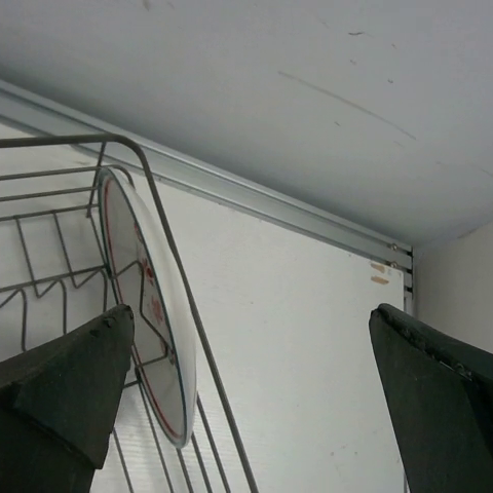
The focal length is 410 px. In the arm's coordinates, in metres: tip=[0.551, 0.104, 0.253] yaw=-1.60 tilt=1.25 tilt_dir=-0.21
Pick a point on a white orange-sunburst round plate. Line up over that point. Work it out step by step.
White orange-sunburst round plate: at (163, 290)
Spot straight below the gripper: (191, 338)
Gap right in the picture ~ -0.017 m
Gap up in the picture ~ 0.023 m
Picture right, in the arm's axes = (cos(yaw), sin(yaw)) = (cos(-1.60), sin(-1.60)) = (-0.029, -1.000)
Picture up, in the arm's axes = (-sin(yaw), cos(yaw)) = (1.000, -0.029)
Move = gap right * picture right + gap up * picture up = -0.017 * (-0.029, -1.000) + 0.023 * (1.000, -0.029) = (0.023, 0.016) m
Goal = tip + move = (0.551, 0.104) + (0.023, 0.016) = (0.574, 0.120) m
Distance to move = sqrt(0.023**2 + 0.016**2) = 0.028 m
Lined up before the move (within 0.02 m)? 0.028 >= 0.02, so no
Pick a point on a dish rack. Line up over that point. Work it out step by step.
Dish rack: at (17, 274)
Spot straight below the gripper: (191, 338)
Gap right in the picture ~ -0.095 m
Gap up in the picture ~ 0.074 m
Picture right, in the arm's axes = (cos(yaw), sin(yaw)) = (cos(-1.60), sin(-1.60)) = (-0.029, -1.000)
Picture up, in the arm's axes = (-sin(yaw), cos(yaw)) = (1.000, -0.029)
Move = gap right * picture right + gap up * picture up = -0.095 * (-0.029, -1.000) + 0.074 * (1.000, -0.029) = (0.077, 0.093) m
Goal = tip + move = (0.551, 0.104) + (0.077, 0.093) = (0.628, 0.197) m
Distance to move = sqrt(0.077**2 + 0.093**2) = 0.121 m
Lined up before the move (within 0.02 m)? 0.121 >= 0.02, so no
